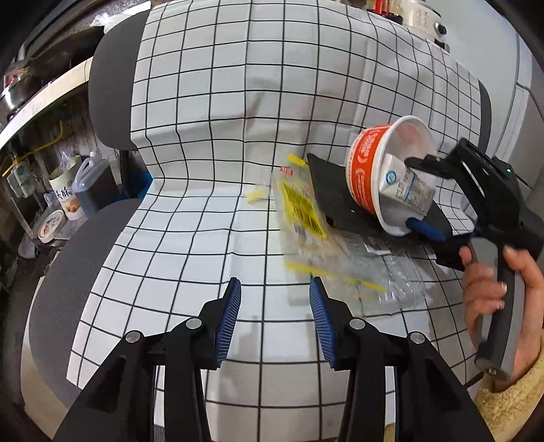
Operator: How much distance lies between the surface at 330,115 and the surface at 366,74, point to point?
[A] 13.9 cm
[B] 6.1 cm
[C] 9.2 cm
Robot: C
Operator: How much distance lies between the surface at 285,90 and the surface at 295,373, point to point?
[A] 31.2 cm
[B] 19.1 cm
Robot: A
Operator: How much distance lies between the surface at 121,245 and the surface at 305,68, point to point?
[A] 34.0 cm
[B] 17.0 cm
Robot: A
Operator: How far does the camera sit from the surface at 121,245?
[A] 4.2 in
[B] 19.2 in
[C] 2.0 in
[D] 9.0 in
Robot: D
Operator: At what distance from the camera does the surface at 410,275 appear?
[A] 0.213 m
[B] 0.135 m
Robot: A
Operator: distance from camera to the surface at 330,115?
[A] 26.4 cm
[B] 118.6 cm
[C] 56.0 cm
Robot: A
